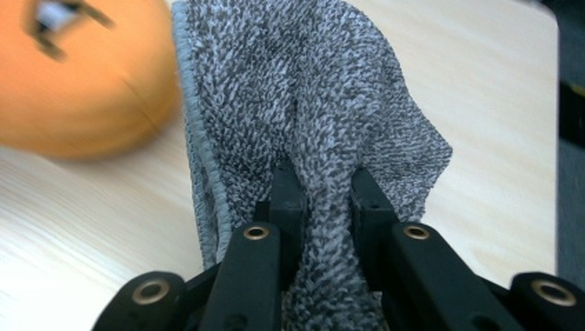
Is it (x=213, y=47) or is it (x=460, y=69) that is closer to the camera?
(x=213, y=47)

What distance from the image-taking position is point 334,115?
8.9 centimetres

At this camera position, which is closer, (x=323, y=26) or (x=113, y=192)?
(x=323, y=26)

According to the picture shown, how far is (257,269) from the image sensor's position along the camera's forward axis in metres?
0.06

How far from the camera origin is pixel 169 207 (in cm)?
19.2

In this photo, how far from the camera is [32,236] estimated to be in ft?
0.57

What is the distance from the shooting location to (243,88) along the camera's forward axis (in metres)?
0.10

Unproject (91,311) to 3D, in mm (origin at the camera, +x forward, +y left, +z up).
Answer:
(160, 108, -79)

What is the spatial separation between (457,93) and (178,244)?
0.877 ft

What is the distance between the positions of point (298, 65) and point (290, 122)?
20 mm

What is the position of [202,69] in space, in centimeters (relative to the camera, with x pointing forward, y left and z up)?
(9.1, 2.7, 2.9)

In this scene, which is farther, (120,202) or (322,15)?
(120,202)

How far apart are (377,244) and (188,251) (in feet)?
0.46

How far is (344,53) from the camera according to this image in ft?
0.31

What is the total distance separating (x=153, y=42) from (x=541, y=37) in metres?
0.41

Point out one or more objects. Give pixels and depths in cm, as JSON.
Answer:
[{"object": "grey cloth", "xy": [311, 104], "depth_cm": 9.3}, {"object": "toy", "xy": [75, 83], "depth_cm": 14.7}]

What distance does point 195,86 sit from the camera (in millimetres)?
91

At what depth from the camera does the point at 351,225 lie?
80 mm
